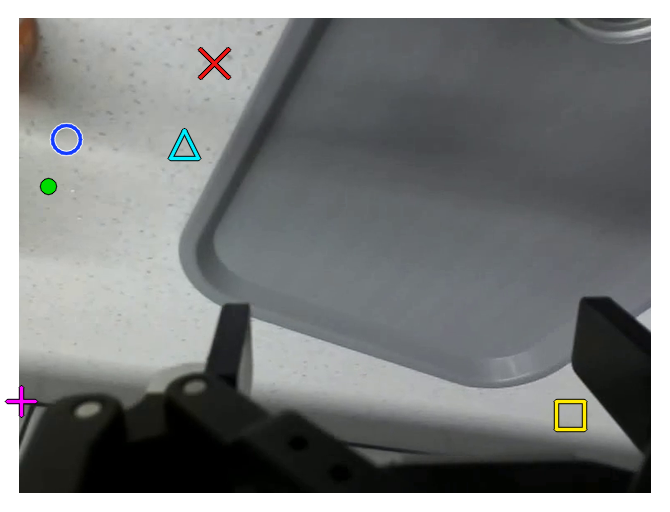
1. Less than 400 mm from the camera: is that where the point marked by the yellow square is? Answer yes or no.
No.
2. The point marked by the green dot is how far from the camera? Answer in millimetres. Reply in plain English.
Around 360 mm.
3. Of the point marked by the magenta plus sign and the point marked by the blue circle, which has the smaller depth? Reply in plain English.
It's the point marked by the blue circle.
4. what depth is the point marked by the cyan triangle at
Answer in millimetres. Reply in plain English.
The point marked by the cyan triangle sits about 341 mm away.
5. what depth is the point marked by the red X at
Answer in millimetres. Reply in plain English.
Close to 307 mm.
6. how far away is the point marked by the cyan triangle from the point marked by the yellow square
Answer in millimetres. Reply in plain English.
Estimated: 422 mm.
